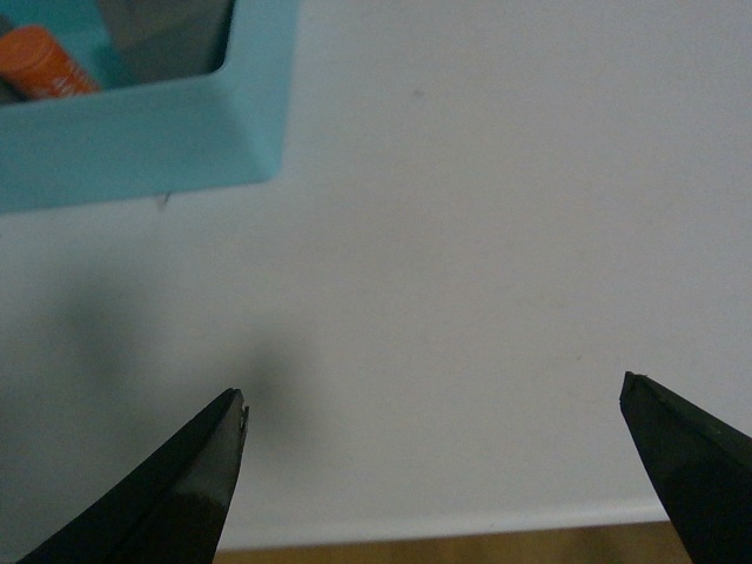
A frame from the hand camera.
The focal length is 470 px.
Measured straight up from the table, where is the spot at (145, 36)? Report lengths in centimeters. It's 8.2 centimetres up.
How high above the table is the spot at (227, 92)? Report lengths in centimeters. Its height is 9.1 centimetres.
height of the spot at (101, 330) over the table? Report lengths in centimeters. Its height is 0.0 centimetres.
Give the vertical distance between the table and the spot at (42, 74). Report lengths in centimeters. It's 7.5 centimetres up.
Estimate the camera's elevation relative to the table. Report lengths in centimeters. The camera is at 27.2 centimetres.
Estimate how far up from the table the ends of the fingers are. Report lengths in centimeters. I'd estimate 17.1 centimetres.
